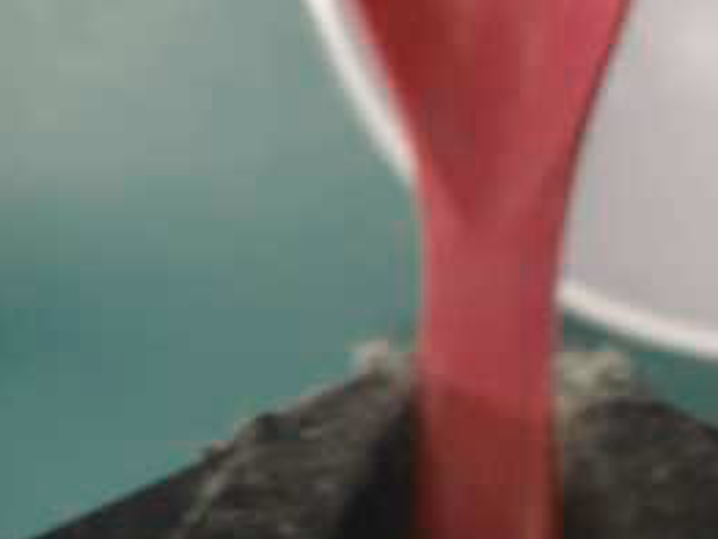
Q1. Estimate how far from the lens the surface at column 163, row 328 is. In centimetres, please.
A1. 34.2cm

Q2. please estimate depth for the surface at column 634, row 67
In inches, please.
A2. 11.0in

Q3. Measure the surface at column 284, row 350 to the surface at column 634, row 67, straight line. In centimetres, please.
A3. 9.0cm

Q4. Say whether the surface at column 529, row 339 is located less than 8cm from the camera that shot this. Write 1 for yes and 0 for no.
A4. 0

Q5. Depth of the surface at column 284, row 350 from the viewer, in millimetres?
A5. 331mm

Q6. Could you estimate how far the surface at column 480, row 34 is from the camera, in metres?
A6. 0.168m

